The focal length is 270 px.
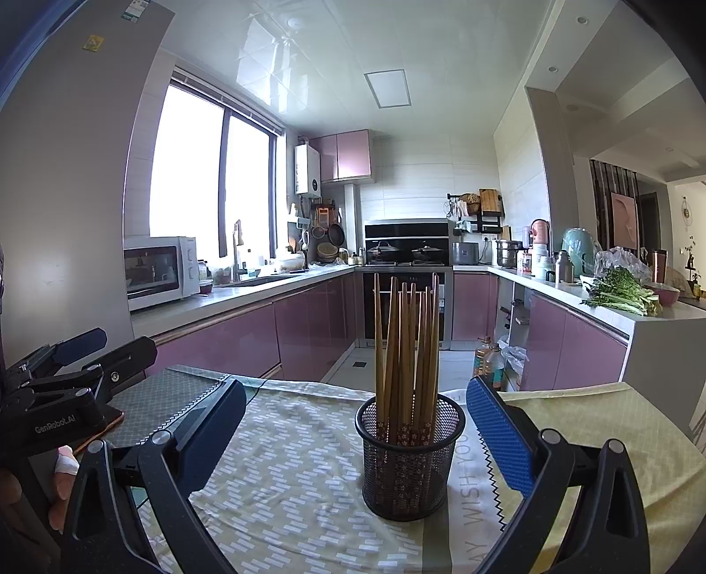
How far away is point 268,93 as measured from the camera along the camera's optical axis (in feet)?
5.290

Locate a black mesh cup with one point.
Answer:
(408, 459)

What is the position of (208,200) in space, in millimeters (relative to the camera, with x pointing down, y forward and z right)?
(-725, 1577, -1013)

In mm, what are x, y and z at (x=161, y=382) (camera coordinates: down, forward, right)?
(154, 430, -389)

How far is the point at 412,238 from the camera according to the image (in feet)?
8.639

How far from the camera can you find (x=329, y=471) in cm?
25.5

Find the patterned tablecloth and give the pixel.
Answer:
(291,481)

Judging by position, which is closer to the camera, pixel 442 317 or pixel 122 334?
pixel 122 334

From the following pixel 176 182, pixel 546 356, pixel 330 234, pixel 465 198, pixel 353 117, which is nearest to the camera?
pixel 546 356

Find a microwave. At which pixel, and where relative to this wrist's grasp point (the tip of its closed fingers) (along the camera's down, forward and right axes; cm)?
(159, 270), offset (-16.6, 66.3, -71.1)

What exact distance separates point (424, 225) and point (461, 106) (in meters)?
1.310

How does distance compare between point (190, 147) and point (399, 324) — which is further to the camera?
point (190, 147)

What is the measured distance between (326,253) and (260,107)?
1.687 meters

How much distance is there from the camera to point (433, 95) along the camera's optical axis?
5.612ft

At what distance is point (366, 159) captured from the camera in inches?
100.06

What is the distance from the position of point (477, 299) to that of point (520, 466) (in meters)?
2.442

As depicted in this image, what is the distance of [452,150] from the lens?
99.21 inches

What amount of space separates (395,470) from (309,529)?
102mm

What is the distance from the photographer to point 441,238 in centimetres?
260.1

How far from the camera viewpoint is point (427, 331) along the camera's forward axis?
0.833 ft
